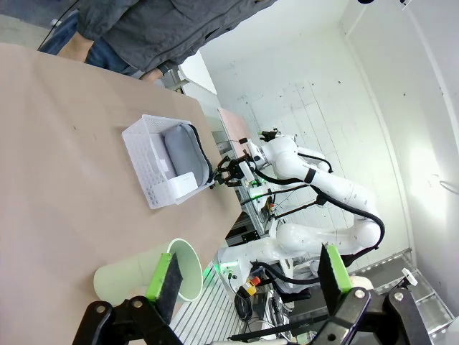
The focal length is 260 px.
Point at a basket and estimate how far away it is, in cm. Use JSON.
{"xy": [144, 139], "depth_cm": 54.8}
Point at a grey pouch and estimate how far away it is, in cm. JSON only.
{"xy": [182, 141], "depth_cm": 73.2}
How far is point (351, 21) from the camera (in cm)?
232.9
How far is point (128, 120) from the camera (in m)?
0.607
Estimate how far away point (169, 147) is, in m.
0.747
